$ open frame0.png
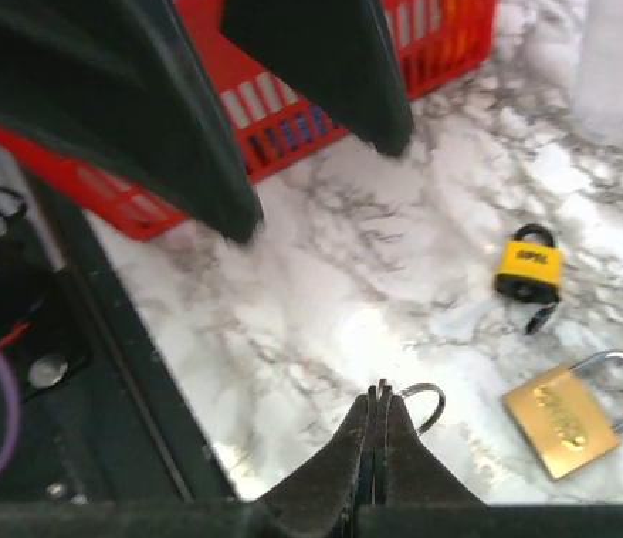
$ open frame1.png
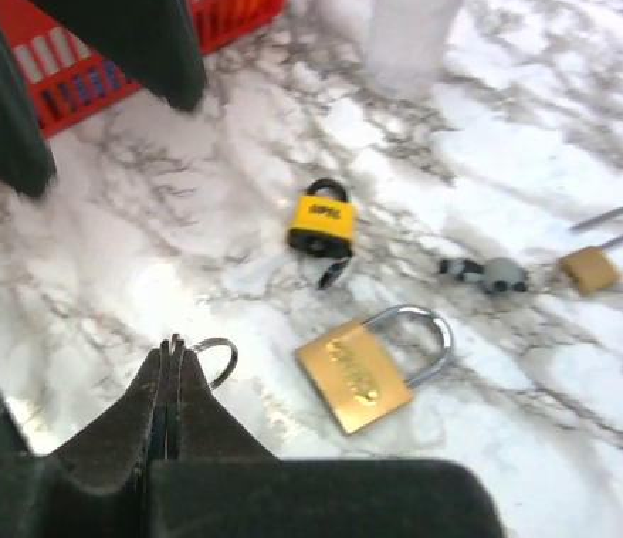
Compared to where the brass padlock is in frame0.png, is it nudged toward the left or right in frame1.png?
Left

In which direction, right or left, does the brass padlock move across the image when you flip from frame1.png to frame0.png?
Right

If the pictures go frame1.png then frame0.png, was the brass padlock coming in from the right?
No

